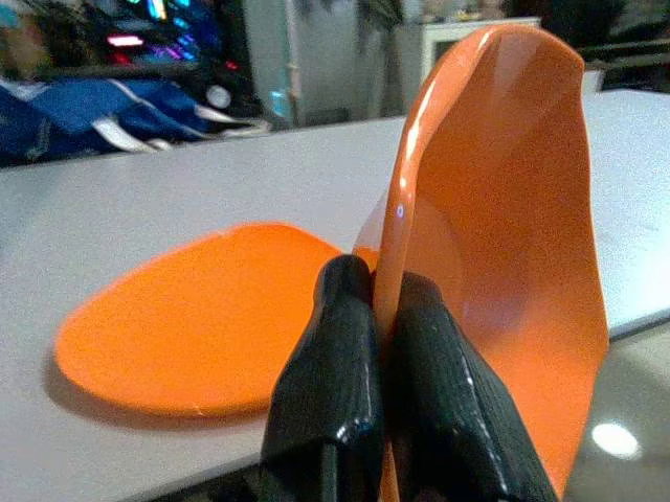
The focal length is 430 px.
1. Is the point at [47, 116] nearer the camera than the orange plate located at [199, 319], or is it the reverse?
the orange plate located at [199, 319]
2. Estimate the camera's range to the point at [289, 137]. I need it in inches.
32.4 inches
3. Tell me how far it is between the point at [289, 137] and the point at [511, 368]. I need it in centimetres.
71.1 centimetres
